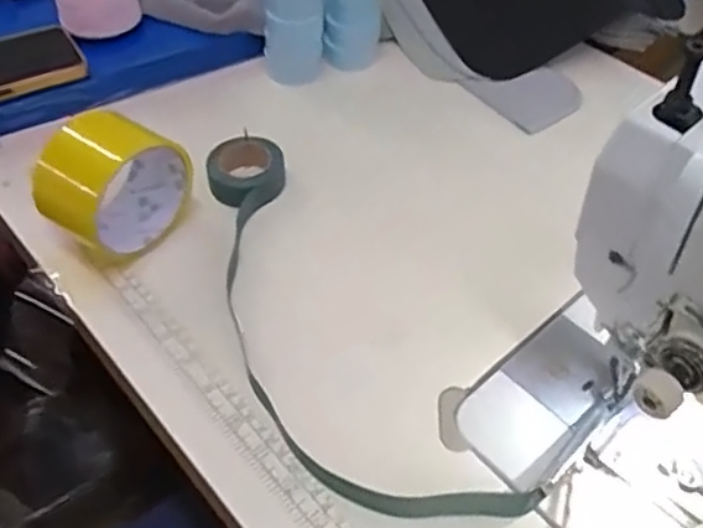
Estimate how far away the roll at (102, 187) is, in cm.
50.9
